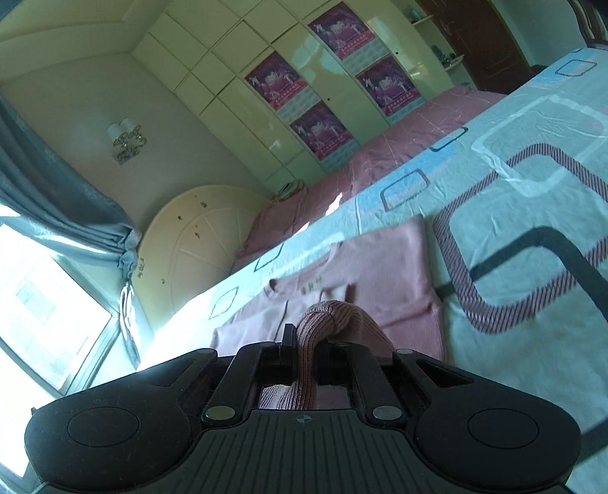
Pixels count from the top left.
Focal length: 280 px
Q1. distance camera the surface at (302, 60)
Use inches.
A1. 79.7 in.

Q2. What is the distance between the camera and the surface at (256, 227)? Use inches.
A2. 86.1 in.

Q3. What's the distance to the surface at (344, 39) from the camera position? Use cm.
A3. 185.6 cm.

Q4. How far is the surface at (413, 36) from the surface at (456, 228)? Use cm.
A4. 246.9 cm.

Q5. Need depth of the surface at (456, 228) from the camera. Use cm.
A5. 37.0 cm.

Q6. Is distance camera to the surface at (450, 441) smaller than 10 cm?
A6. Yes.

